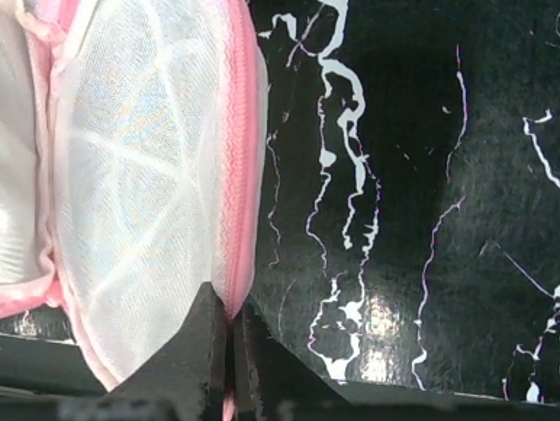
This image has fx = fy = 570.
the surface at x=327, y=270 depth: 25.8 cm.
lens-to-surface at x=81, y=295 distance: 22.5 cm.
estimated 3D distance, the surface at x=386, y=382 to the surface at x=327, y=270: 5.9 cm.
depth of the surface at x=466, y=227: 24.5 cm.
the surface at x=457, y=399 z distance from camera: 25.6 cm.
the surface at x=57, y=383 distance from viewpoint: 29.8 cm.
